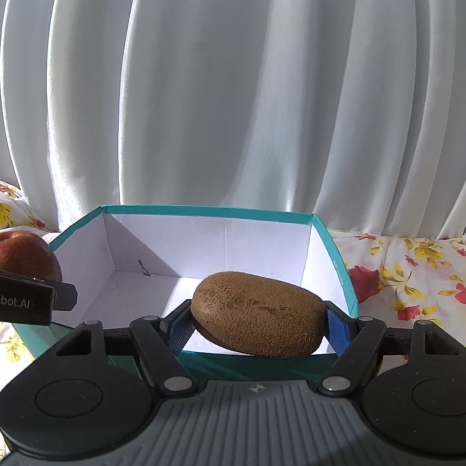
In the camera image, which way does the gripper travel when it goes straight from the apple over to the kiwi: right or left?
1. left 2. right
2.
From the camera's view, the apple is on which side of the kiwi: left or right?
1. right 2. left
2.
